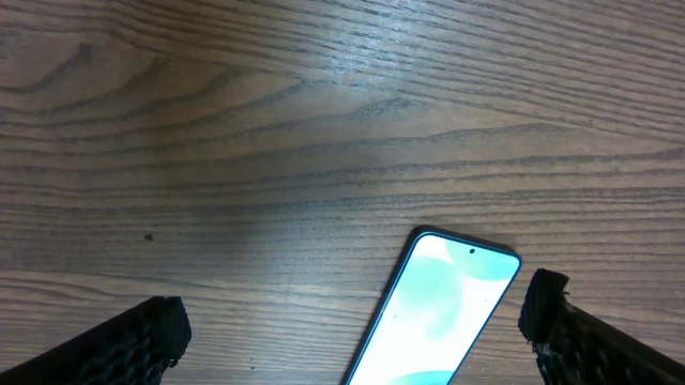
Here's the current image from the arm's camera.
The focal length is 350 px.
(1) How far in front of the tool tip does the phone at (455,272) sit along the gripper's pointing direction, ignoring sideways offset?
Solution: 9.9 centimeters ahead.
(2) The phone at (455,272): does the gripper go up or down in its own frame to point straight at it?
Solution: Move the gripper down.
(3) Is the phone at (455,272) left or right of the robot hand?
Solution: Right!
